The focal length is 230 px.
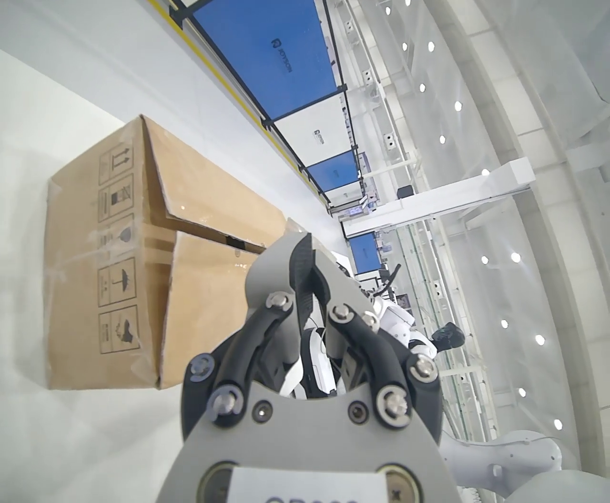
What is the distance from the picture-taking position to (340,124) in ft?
11.062

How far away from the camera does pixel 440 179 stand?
5929mm

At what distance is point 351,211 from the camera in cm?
669.7

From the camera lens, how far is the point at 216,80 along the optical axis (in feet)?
6.849

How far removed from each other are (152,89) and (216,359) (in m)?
1.854

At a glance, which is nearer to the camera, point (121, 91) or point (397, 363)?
point (397, 363)

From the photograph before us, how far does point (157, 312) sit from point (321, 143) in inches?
158.47

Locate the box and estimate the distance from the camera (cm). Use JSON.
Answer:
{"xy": [119, 267], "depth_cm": 18.1}

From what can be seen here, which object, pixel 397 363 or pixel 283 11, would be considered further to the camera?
pixel 283 11

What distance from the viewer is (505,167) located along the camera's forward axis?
3992mm

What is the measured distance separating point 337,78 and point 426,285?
6147mm

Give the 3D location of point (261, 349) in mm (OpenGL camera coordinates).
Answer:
(-17, -34, -78)

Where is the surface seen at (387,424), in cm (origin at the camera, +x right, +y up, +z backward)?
(1.9, -4.3, -5.4)

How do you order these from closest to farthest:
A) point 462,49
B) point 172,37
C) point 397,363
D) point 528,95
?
1. point 397,363
2. point 172,37
3. point 528,95
4. point 462,49

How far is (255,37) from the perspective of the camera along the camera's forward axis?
1.972 m

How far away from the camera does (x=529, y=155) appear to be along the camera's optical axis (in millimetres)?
3788

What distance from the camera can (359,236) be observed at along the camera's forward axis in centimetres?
695.6

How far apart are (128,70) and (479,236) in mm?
7145
